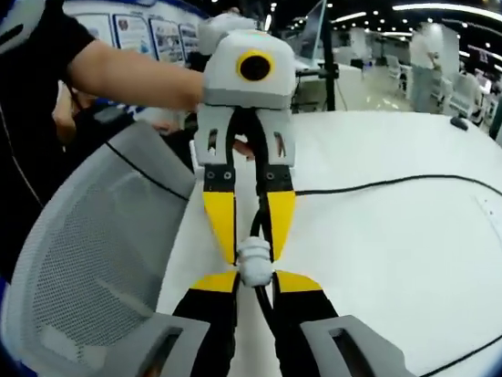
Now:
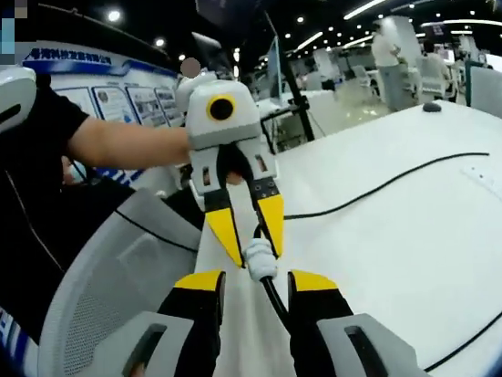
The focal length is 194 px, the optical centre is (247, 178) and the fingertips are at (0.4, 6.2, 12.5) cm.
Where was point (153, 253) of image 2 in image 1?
[140, 192]
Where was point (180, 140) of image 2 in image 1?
[193, 86]
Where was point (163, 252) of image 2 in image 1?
[151, 193]
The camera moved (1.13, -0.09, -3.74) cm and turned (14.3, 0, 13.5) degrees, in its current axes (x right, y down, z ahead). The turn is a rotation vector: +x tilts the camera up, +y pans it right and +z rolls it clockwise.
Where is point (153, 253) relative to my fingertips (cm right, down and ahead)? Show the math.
Match in image 1: (140, 192)
Lens distortion: too large to triangulate
Depth ≈ 30.5 cm
Right of the camera ≈ -17.1 cm
Down from the camera ≈ 13.7 cm
Offset = (right, down, depth) - fingertips = (-17.1, 13.7, 30.5) - (0.4, 6.2, 12.5) = (-17.5, 7.5, 18.0) cm
If I closed now, would that point be between the fingertips? no
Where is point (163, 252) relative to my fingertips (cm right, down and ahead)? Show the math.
Match in image 1: (151, 193)
Lens distortion: too large to triangulate
Depth ≈ 32.2 cm
Right of the camera ≈ -15.7 cm
Down from the camera ≈ 14.0 cm
Offset = (right, down, depth) - fingertips = (-15.7, 14.0, 32.2) - (0.4, 6.2, 12.5) = (-16.1, 7.8, 19.7) cm
If I closed now, would that point be between the fingertips? no
